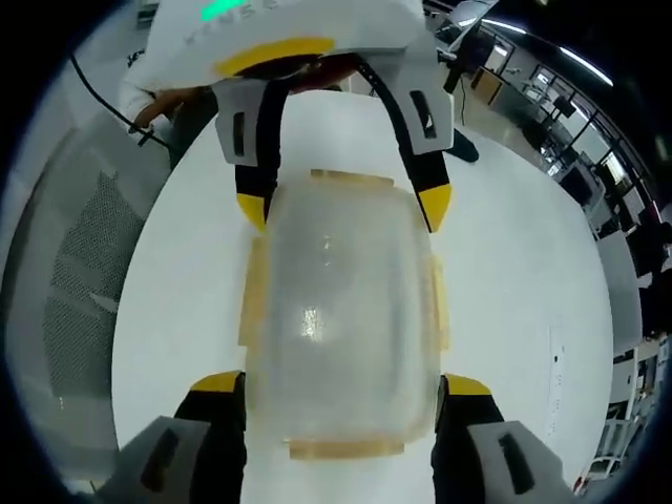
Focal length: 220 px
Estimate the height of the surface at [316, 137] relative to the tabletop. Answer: Approx. 0.0 centimetres.
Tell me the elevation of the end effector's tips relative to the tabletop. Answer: Approx. 5.0 centimetres.
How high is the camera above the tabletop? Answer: Approx. 18.7 centimetres.
